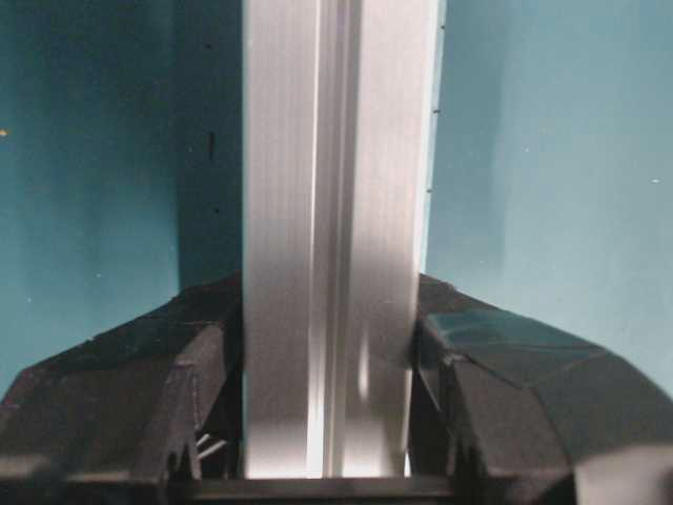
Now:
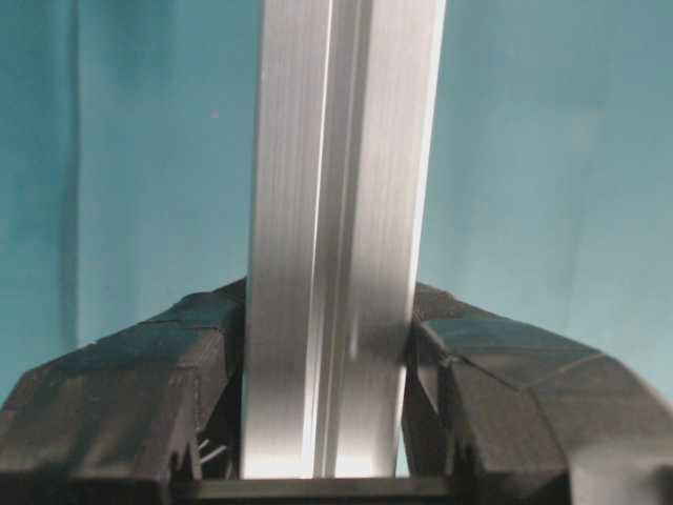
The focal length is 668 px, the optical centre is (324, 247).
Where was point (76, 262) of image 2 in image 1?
out of view
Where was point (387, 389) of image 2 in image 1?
moved
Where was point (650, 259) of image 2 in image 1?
out of view
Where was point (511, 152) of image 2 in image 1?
out of view
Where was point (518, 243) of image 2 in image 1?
out of view
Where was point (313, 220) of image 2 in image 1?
moved
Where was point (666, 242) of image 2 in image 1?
out of view
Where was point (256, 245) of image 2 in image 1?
moved
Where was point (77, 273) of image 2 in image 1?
out of view
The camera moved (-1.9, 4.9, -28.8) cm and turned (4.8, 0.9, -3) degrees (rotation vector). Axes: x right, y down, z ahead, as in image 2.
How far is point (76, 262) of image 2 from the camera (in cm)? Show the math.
Match in image 1: out of view, so can't triangulate
Depth ≈ 41.7 cm
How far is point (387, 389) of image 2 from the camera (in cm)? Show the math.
Match in image 1: it moved, so can't triangulate
Depth ≈ 12.1 cm
